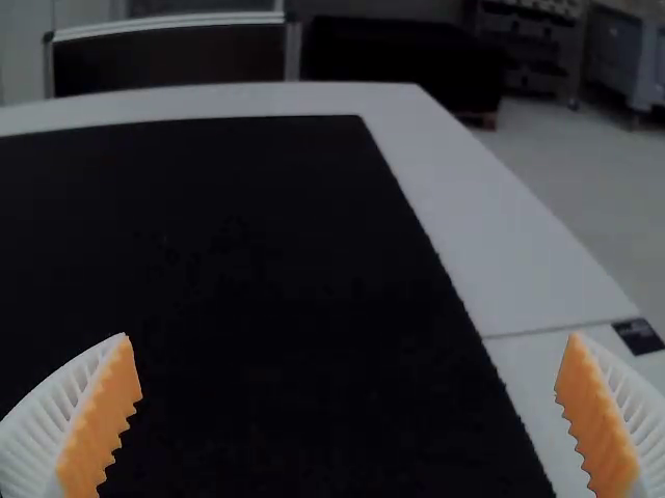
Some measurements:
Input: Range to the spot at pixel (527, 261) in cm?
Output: 55
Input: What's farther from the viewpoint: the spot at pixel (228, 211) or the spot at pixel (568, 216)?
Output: spot at pixel (568, 216)
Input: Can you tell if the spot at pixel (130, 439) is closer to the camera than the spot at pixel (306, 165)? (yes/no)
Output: Yes
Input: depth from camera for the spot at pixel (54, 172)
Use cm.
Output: 65
